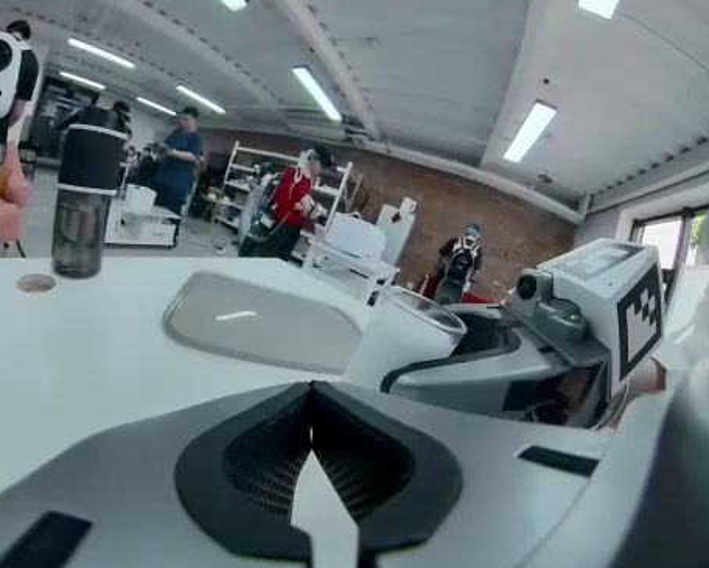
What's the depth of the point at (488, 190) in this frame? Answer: 11.6 ft.
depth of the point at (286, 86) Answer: 10.0 ft.
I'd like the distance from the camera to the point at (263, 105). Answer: 11.8 ft.
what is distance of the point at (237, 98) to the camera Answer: 12.3 ft.
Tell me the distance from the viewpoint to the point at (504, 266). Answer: 11.8 ft.
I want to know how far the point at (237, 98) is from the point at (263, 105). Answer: 3.0 ft.
